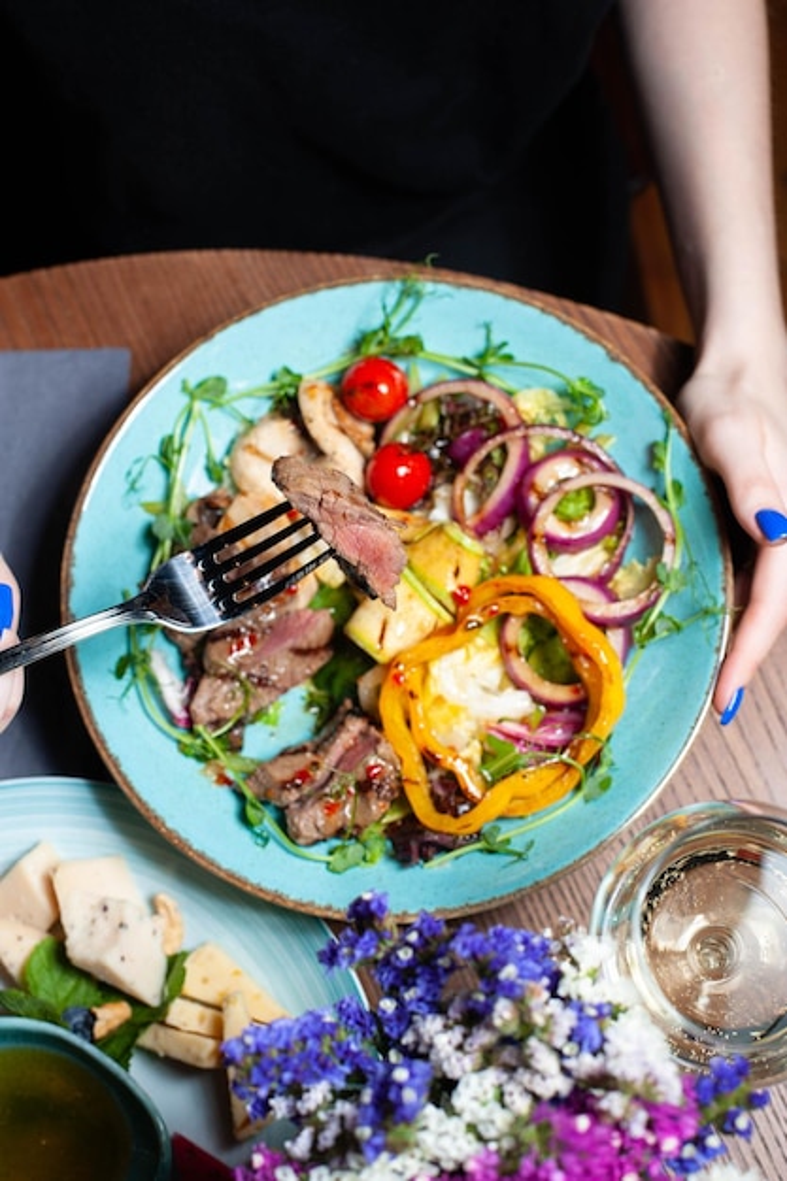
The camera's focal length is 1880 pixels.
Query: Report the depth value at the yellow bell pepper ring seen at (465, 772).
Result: 75.7 centimetres
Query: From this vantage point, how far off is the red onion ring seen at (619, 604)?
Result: 77.3 centimetres
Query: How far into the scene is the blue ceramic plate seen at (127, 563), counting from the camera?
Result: 79.3 centimetres
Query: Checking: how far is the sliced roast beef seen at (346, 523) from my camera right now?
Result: 71.4 centimetres
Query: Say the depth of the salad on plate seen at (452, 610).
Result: 78.5 centimetres
